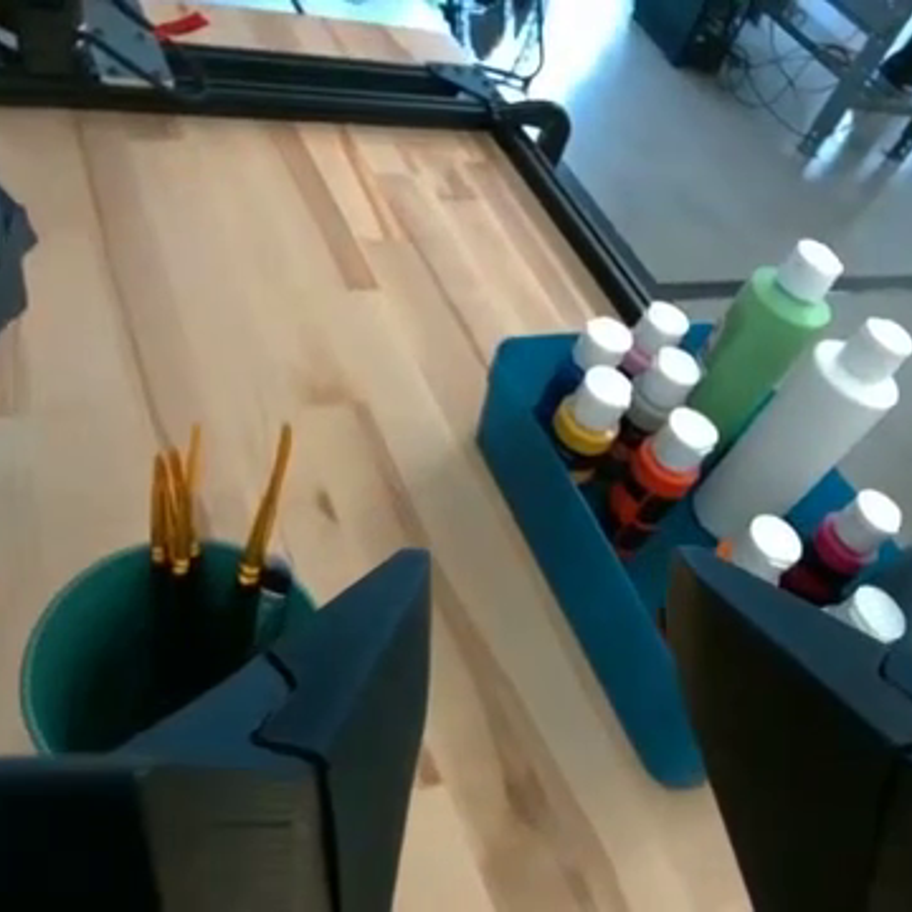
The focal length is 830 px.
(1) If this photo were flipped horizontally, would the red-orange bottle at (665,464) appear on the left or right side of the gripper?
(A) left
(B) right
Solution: (A) left
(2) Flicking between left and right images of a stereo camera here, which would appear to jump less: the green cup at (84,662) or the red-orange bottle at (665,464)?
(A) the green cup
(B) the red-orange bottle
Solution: (B) the red-orange bottle
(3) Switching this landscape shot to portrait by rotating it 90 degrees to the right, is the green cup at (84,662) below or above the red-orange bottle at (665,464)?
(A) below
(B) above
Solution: (B) above
